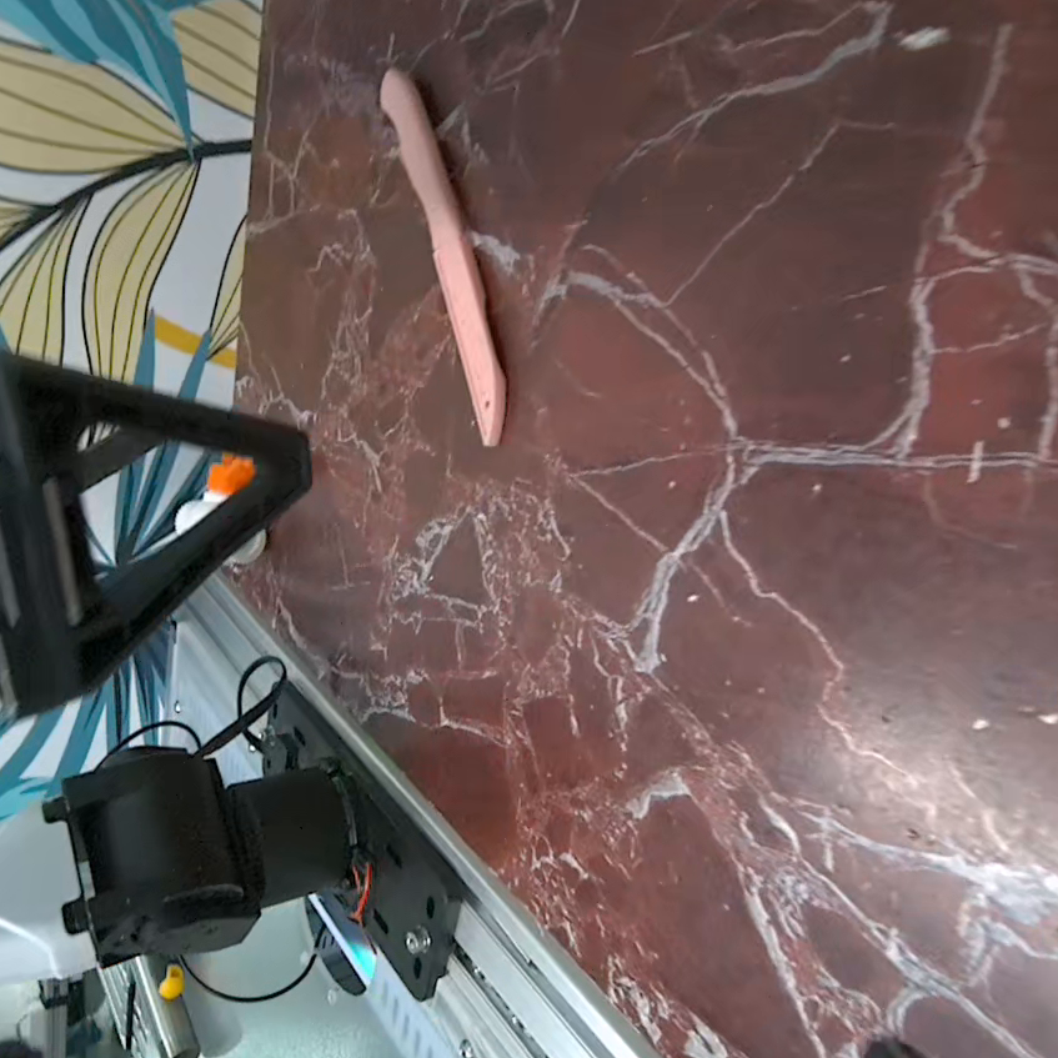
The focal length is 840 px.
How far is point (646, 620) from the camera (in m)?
0.297
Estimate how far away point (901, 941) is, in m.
0.232
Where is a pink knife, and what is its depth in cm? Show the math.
Position in the image: (450, 242)
Edges: (395, 70), (502, 426)
Apparent size = √((502 - 395)² + (426 - 70)²) = 372 px
Real size ≈ 16.3 cm
Depth = focal length · real size / apparent size = 840 · 16.3 / 372 = 36.8 cm
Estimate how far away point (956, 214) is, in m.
0.207
